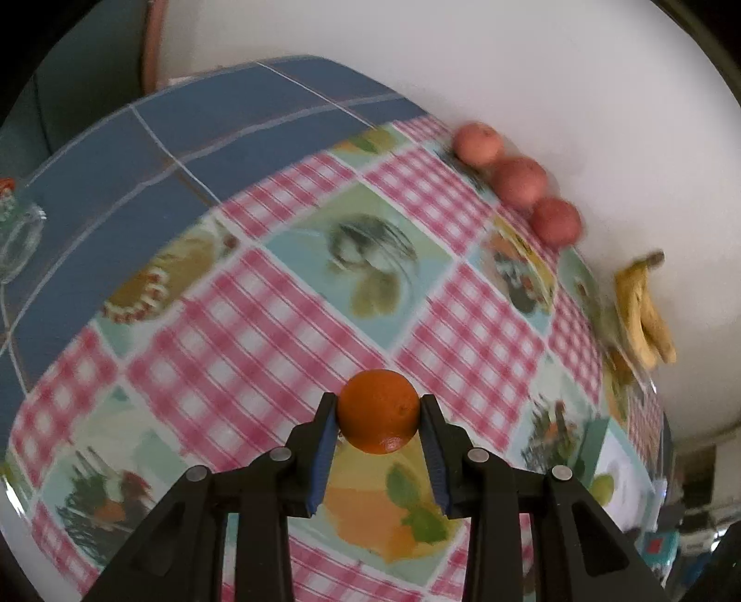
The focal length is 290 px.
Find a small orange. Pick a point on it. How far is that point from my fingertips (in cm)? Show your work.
Where the fingertips would meet: pixel (374, 399), depth ≈ 13.1 cm
Small orange: pixel (379, 404), depth ≈ 9.8 cm
Forward = object depth - fingertip depth = 9.8 - 13.1 = -3.3 cm
Right of the fingertips ≈ 0.2 cm
Down from the fingertips ≈ -0.7 cm
Straight-line distance = sqrt(forward^2 + right^2 + down^2) = sqrt((-3.3)^2 + 0.2^2 + (-0.7)^2) = 3.4 cm
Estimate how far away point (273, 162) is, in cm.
21.5
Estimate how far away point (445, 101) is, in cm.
34.8
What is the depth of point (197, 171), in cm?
18.2
